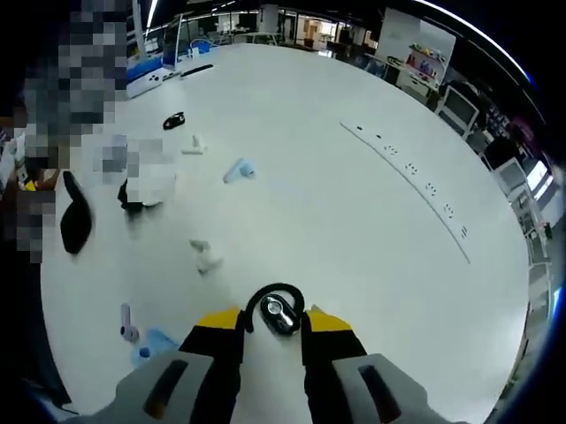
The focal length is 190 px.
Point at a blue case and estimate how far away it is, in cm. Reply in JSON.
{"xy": [152, 344], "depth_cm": 9.0}
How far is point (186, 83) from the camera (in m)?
0.364
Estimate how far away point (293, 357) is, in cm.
10.8
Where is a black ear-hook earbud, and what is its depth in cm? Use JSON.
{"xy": [277, 309], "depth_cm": 12.0}
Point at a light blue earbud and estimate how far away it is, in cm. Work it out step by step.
Position in the image: (238, 170)
Edge pixels: (226, 172), (252, 166)
Apparent size = √((252 - 226)² + (172 - 166)²) = 27 px
Actual size ≈ 2.7 cm
Depth = focal length × actual size / apparent size = 190 × 2.7 / 27 = 19.0 cm
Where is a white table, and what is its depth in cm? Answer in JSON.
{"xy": [355, 229], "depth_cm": 16.1}
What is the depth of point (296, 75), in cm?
38.2
